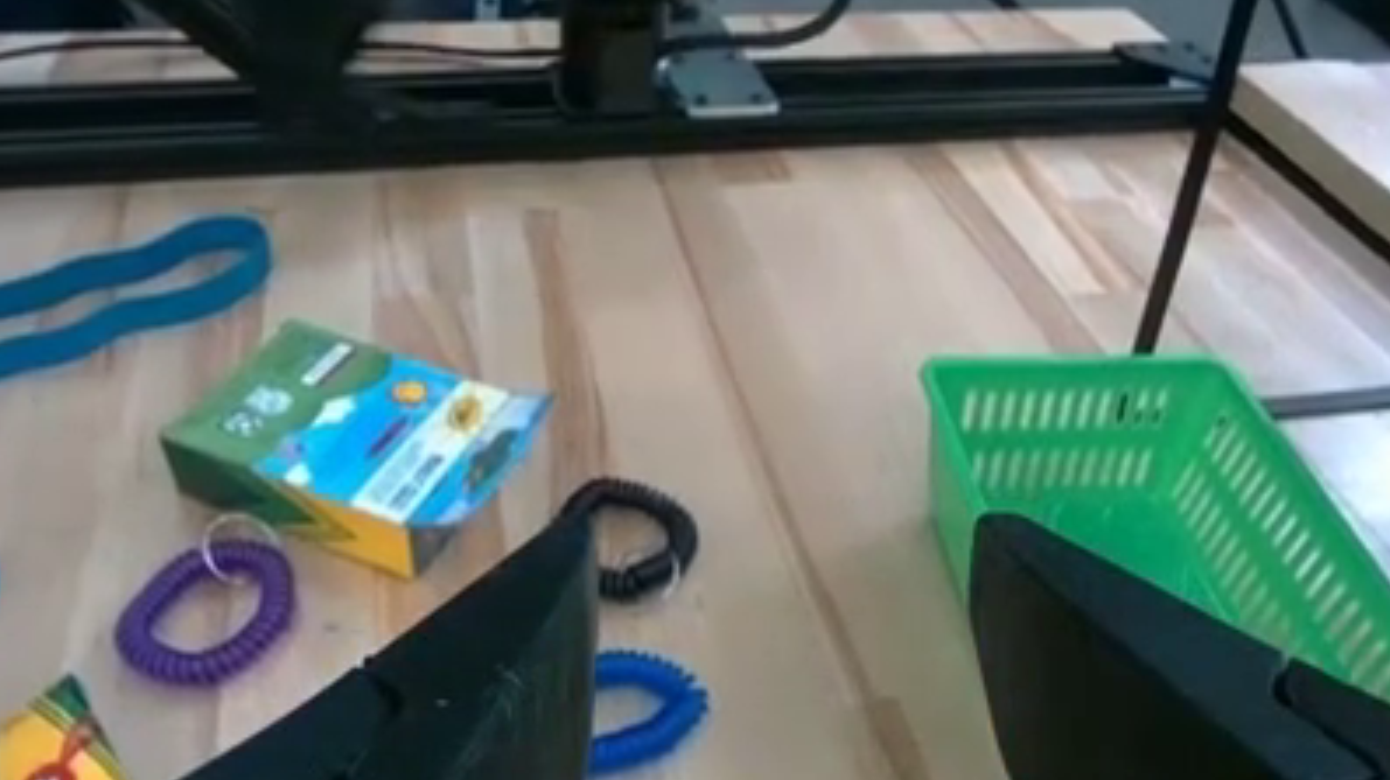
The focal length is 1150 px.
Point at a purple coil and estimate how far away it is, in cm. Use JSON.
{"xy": [243, 557], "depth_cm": 36.4}
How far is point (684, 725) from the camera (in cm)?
32.7
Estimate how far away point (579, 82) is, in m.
0.583
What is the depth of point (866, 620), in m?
0.371
